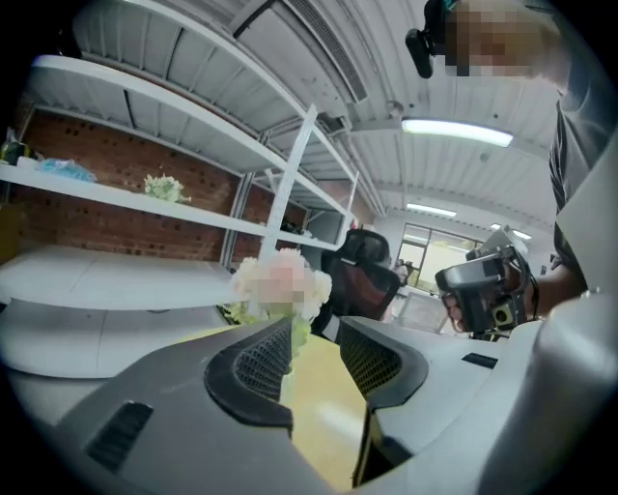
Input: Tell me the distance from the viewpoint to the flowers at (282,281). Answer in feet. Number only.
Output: 0.5
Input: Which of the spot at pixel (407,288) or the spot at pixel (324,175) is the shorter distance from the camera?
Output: spot at pixel (324,175)
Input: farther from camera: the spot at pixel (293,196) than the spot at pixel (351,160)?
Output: No.
